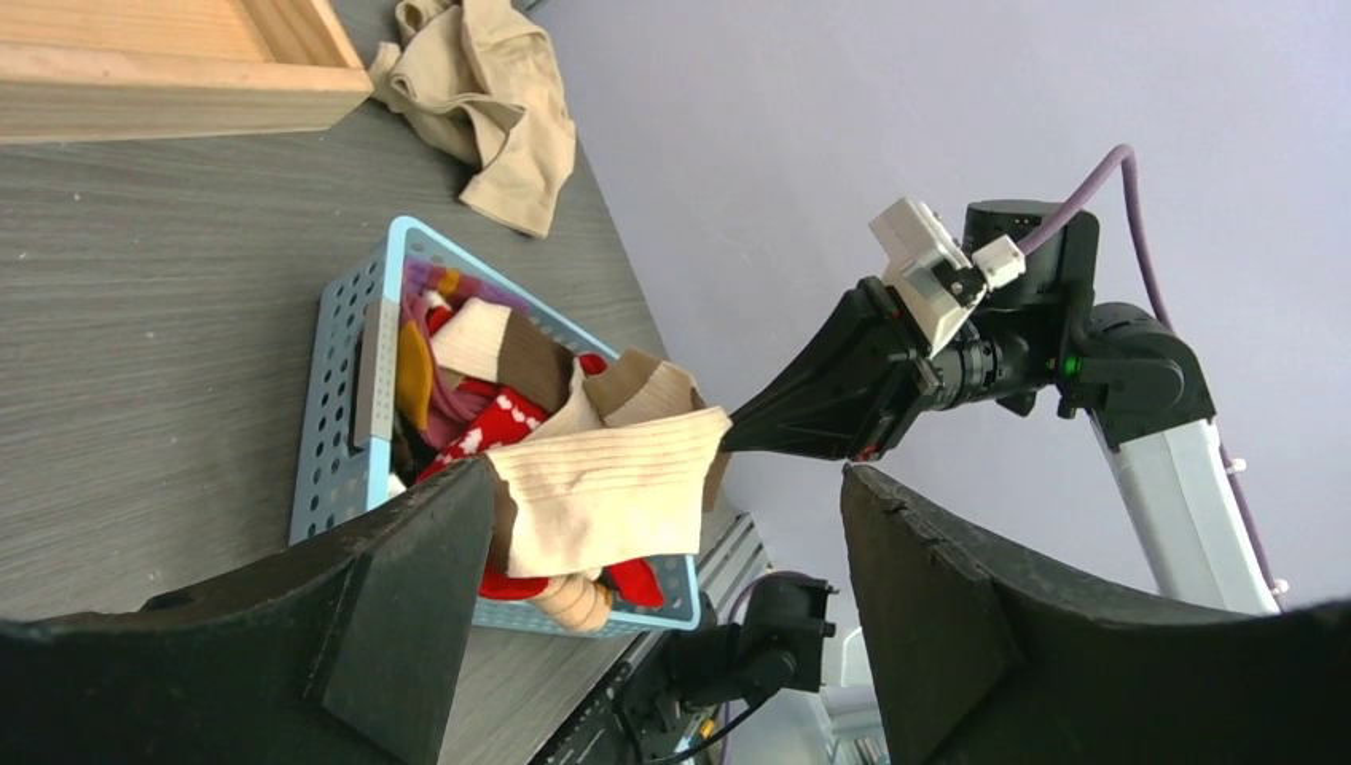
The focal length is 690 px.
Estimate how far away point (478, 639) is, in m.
0.435
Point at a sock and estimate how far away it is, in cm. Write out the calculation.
Position in the image: (603, 486)
Opposite edges: (600, 431), (620, 561)
Apparent span = √((620 − 600)² + (561 − 431)²) = 132 px
True span ≈ 7.1 cm
Depth = focal length × true span / apparent span = 690 × 7.1 / 132 = 37.1 cm
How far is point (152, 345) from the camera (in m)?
0.323
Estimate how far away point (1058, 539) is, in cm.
76.3
